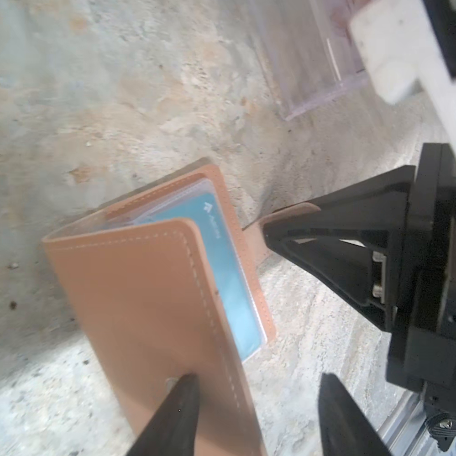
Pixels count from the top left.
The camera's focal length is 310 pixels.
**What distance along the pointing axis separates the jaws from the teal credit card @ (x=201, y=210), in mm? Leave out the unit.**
74

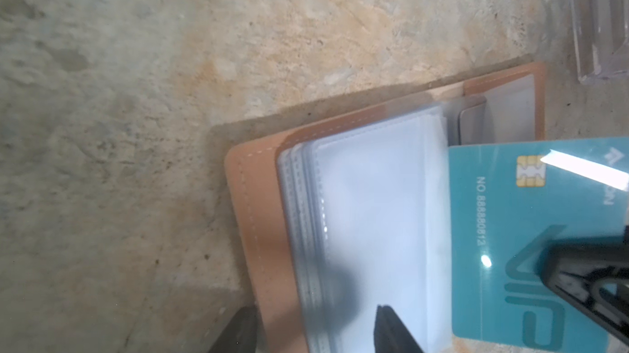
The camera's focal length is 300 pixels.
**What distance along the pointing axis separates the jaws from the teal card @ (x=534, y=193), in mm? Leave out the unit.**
28

